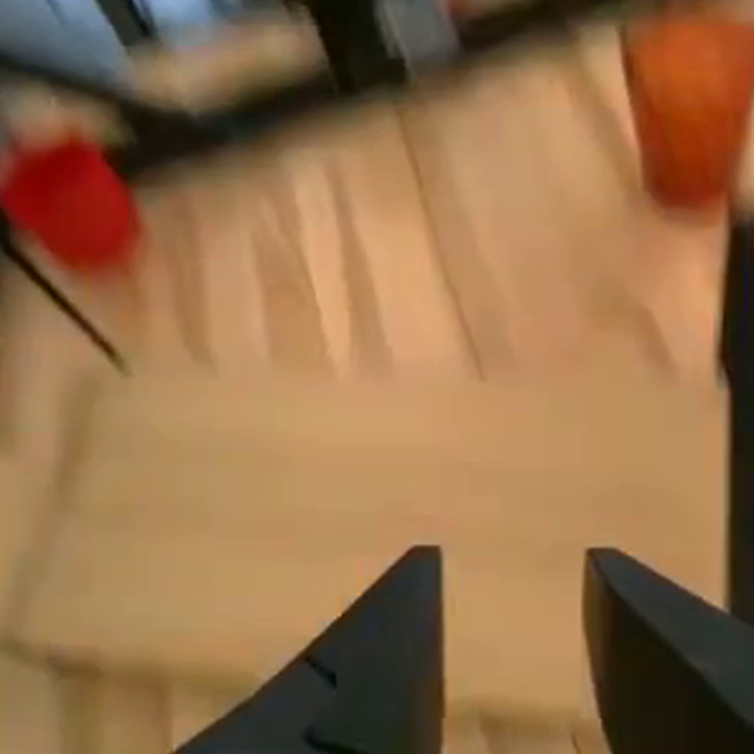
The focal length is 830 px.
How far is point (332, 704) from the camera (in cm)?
6.5
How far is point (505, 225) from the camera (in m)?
0.620
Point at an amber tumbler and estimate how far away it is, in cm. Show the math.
Position in the image: (694, 52)
Edge pixels: (633, 109), (750, 109)
Size in pixels = 750 − 633 = 117 px
Physical size ≈ 7.4 cm
Depth = focal length × physical size ÷ size in pixels = 830 × 7.4 ÷ 117 = 52.5 cm
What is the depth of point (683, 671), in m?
0.076
